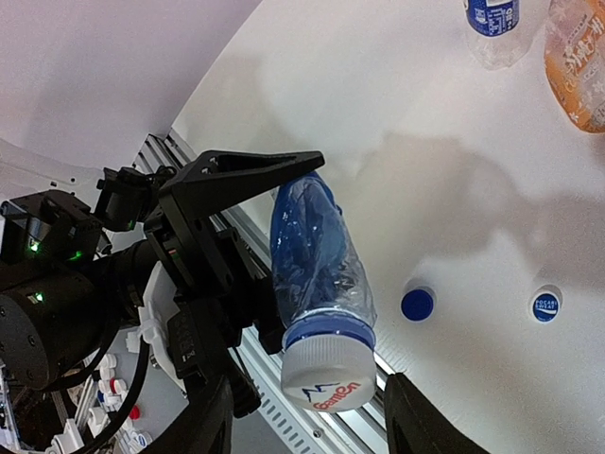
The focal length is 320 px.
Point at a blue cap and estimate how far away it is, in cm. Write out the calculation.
Location: (417, 303)
Opposite edges: (417, 288), (417, 321)
Apparent span = 321 − 288 = 33 px
True span ≈ 3.1 cm
Depth = focal length × true span / apparent span = 320 × 3.1 / 33 = 30.1 cm
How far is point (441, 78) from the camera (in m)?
0.313
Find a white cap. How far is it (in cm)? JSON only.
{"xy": [328, 369], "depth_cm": 8.6}
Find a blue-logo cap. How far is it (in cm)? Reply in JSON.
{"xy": [546, 305], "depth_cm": 21.7}
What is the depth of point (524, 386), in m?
0.223
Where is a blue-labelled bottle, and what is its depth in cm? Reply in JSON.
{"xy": [319, 281], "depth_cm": 11.7}
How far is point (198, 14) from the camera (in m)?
0.508
